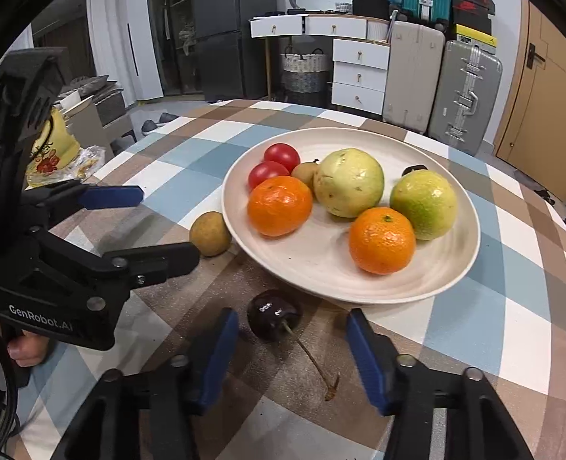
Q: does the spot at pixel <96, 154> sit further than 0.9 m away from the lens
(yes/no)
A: No.
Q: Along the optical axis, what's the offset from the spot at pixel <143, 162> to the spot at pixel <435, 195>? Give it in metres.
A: -0.175
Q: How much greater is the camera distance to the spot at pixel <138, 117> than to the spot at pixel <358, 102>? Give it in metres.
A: 0.820
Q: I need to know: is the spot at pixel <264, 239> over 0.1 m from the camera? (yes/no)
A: Yes.
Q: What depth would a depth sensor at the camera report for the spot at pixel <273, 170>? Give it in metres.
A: 0.200
